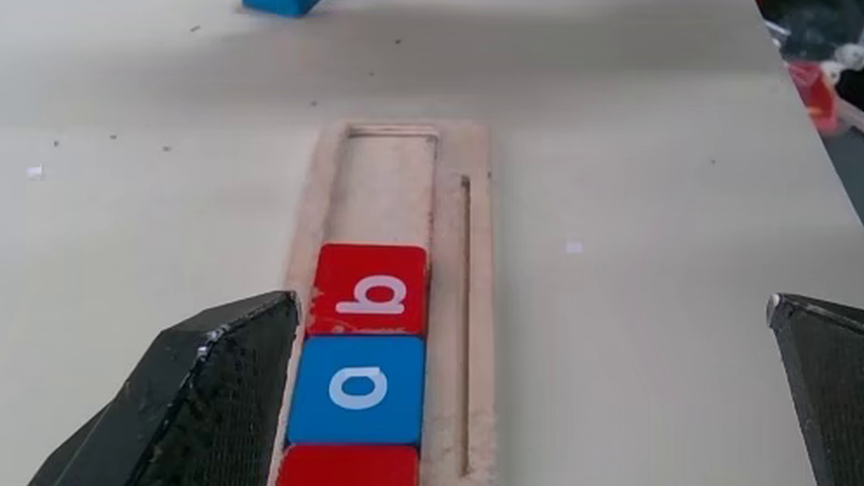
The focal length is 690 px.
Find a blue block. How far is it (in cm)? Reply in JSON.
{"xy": [361, 385], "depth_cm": 16.8}
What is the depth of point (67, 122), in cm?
24.1
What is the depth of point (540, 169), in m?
0.234
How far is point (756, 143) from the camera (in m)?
0.251
